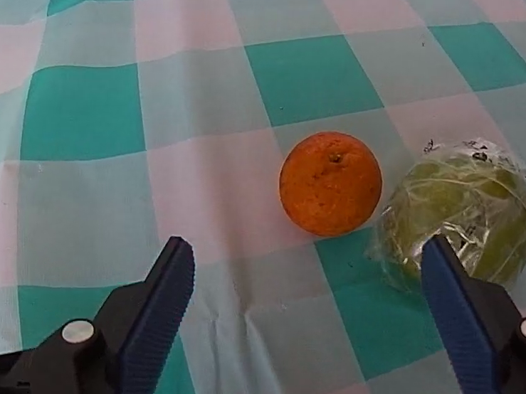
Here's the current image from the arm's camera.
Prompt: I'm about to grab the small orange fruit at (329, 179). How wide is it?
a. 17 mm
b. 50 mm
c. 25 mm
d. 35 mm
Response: d

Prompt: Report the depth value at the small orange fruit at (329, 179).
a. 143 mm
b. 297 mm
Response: a

